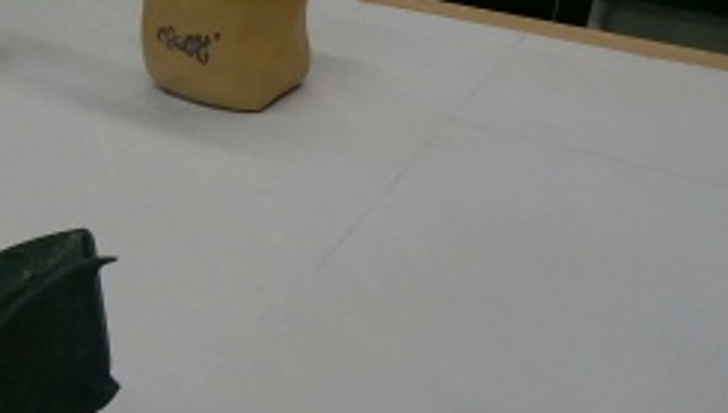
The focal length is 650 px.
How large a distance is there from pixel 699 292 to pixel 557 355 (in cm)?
6.5

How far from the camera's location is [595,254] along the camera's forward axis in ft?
0.783

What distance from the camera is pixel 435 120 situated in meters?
0.325

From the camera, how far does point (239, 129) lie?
30.9 centimetres

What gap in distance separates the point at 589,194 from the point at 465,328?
103 mm

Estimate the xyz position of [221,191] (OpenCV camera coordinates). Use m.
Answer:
(-0.058, -0.006, 0.263)

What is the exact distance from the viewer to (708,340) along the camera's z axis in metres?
0.203

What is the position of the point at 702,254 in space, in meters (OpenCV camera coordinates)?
(0.128, 0.018, 0.241)

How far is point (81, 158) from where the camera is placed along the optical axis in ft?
0.920

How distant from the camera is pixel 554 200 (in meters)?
0.267

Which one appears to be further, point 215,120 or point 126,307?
point 215,120

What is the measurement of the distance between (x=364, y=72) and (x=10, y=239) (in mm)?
209

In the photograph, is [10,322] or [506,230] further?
[506,230]

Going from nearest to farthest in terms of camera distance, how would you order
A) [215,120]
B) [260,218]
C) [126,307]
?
[126,307]
[260,218]
[215,120]

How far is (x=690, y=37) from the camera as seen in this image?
1584 mm

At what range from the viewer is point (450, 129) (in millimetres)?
318

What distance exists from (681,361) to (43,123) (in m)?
0.286

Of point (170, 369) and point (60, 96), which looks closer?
point (170, 369)

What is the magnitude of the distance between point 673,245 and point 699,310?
0.121ft

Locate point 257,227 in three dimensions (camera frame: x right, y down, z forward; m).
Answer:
(-0.040, 0.008, 0.243)

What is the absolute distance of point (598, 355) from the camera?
19.6 cm

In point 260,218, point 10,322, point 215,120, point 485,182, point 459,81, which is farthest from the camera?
point 459,81
